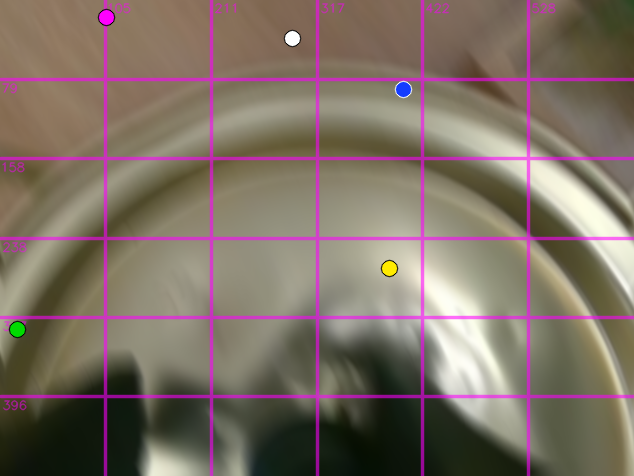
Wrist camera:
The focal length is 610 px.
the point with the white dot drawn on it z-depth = 21.0 cm.
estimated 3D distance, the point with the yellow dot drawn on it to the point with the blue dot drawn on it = 3.9 cm.
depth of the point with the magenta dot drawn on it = 21.3 cm.
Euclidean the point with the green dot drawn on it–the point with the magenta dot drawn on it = 12.8 cm.
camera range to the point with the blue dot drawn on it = 13.1 cm.
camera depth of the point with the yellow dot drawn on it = 13.0 cm.
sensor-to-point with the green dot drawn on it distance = 13.1 cm.
